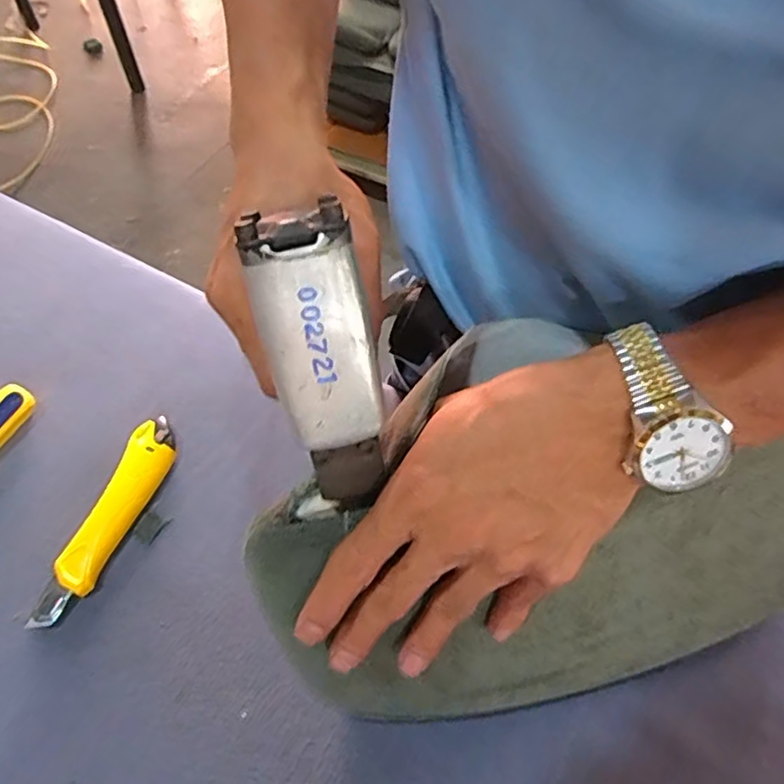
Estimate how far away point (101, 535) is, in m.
0.44
